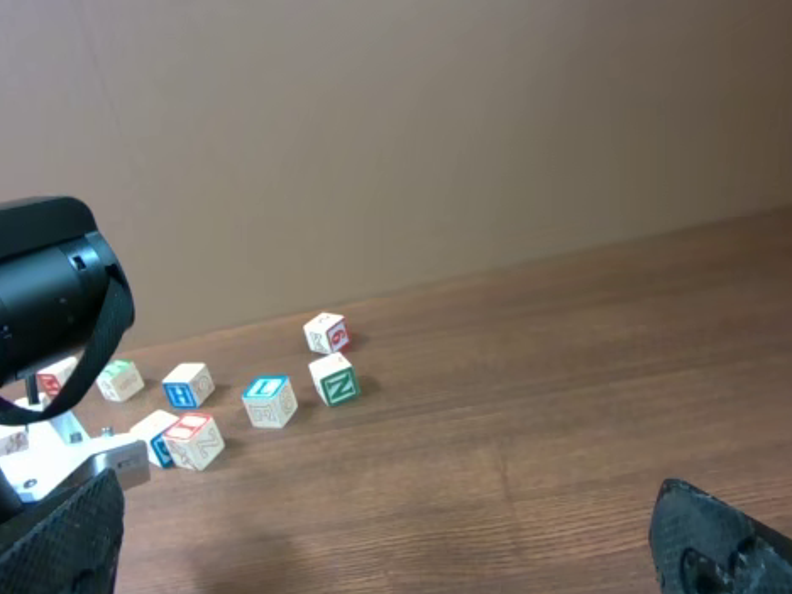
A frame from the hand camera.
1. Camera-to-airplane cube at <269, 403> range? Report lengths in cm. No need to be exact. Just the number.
44
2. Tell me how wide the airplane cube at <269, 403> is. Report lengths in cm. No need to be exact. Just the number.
4
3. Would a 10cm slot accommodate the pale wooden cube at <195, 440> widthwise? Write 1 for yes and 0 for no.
1
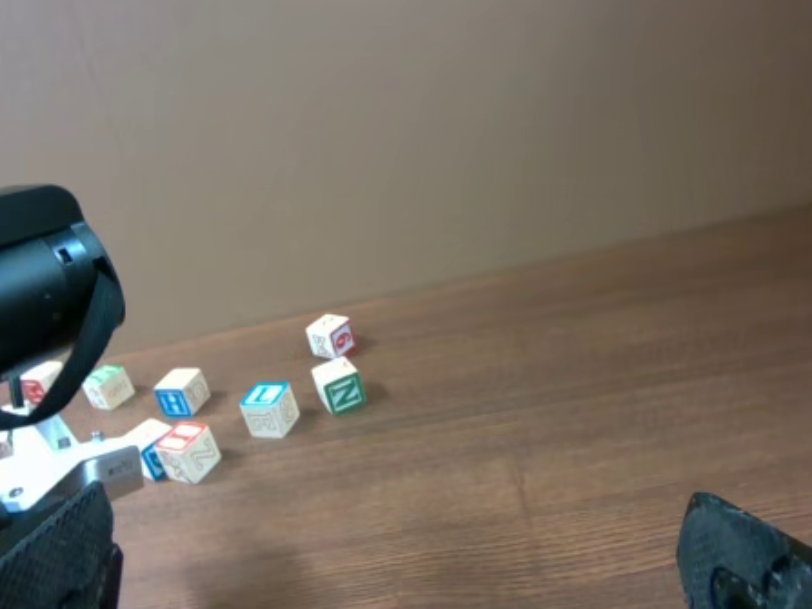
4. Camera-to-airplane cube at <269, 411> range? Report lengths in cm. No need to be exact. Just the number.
44
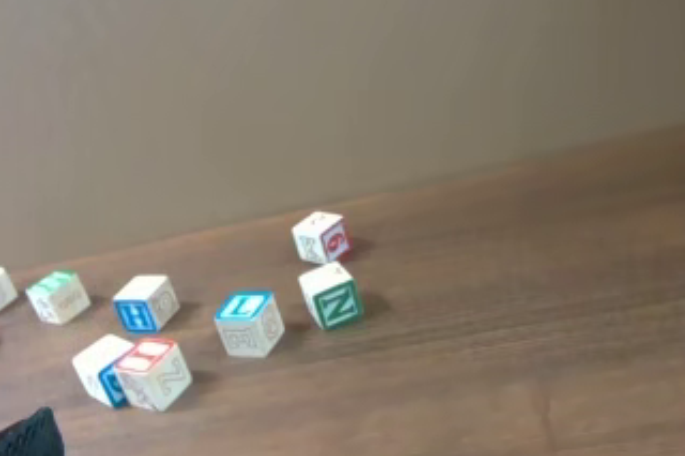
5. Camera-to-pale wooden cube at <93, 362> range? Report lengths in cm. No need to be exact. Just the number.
43
